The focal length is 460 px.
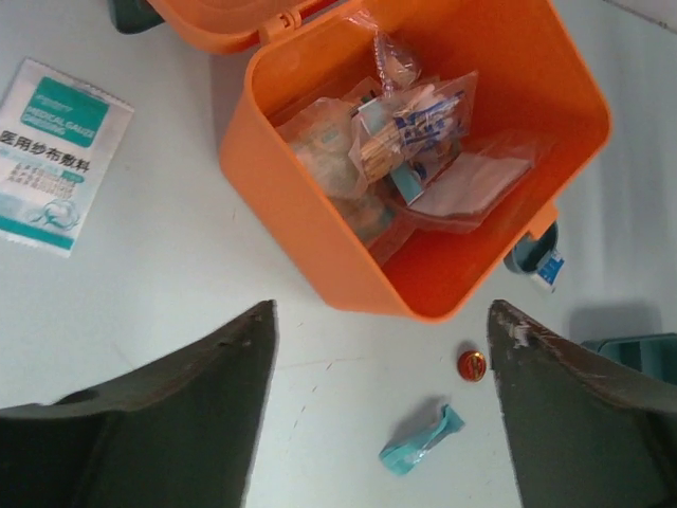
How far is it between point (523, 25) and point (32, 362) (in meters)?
0.372

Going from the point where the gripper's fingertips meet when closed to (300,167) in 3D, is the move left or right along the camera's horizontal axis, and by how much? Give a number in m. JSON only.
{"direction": "left", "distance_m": 0.031}

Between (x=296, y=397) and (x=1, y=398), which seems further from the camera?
(x=296, y=397)

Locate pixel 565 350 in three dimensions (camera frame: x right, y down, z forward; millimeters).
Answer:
(49, 21, 94)

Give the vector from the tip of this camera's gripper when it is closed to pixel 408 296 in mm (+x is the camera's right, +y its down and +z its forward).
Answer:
(29, 7, 125)

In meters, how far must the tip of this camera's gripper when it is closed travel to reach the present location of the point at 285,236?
0.162

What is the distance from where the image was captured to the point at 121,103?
300 mm

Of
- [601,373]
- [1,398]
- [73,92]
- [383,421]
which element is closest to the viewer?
[601,373]

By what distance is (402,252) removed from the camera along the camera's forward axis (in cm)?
33.7

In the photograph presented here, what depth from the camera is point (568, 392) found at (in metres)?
0.080

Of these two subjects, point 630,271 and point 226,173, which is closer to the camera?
point 226,173

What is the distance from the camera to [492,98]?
357 mm

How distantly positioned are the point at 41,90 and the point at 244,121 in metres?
0.143

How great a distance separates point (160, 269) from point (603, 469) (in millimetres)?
279

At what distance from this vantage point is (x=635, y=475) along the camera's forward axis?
0.192ft

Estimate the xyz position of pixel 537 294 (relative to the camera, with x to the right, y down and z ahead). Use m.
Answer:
(0.193, 0.039, 0.422)

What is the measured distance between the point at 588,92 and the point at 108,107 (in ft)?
1.033

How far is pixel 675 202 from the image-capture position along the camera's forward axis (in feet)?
1.728

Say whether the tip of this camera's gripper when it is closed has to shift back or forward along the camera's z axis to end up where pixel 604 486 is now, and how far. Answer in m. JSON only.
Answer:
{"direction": "back", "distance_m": 0.082}

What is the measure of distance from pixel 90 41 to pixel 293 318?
0.713 ft

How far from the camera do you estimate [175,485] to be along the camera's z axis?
82 mm

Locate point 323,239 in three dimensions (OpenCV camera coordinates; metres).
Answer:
(-0.008, -0.008, 0.249)

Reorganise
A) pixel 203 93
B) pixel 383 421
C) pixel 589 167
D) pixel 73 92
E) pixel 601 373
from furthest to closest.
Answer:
pixel 589 167, pixel 383 421, pixel 203 93, pixel 73 92, pixel 601 373

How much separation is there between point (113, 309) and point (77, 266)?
3.2cm

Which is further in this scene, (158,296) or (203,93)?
(203,93)

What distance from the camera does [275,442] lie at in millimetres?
315

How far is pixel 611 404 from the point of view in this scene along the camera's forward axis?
0.065 m
